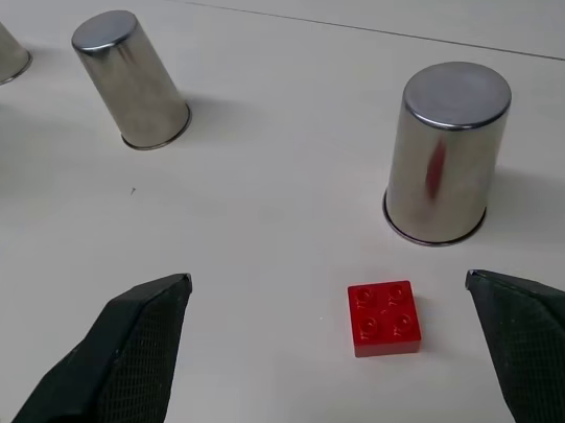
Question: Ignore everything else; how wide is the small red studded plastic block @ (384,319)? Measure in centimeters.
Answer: 3.0cm

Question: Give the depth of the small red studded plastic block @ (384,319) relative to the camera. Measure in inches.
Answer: 7.5in

